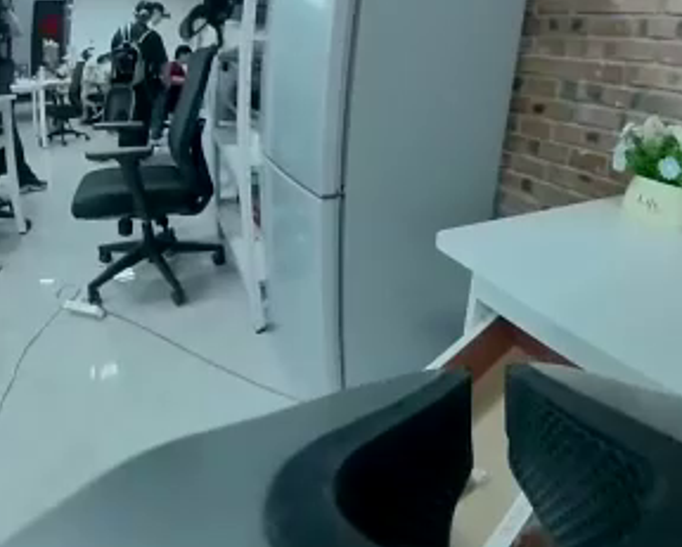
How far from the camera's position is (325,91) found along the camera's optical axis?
0.630 metres

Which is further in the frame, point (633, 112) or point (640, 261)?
point (633, 112)

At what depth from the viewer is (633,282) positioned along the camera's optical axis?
0.311 metres

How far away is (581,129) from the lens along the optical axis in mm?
703

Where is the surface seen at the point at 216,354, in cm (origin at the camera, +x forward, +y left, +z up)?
(134.6, 44.3, -28.6)

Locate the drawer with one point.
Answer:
[510, 545]

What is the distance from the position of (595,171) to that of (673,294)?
1.866 ft

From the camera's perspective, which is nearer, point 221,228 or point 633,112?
point 633,112

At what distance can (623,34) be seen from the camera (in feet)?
1.702

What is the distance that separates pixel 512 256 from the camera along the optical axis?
373 mm

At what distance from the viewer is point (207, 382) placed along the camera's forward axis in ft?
4.037

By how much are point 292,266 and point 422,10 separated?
2.271ft

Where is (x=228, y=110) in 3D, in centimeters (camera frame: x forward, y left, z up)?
(175.9, 60.6, 78.6)

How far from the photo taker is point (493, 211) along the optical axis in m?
1.045

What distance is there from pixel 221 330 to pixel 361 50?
3.801 feet

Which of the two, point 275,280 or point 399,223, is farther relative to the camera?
point 275,280

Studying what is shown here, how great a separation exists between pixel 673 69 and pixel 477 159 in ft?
1.773

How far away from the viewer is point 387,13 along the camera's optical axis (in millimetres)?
582
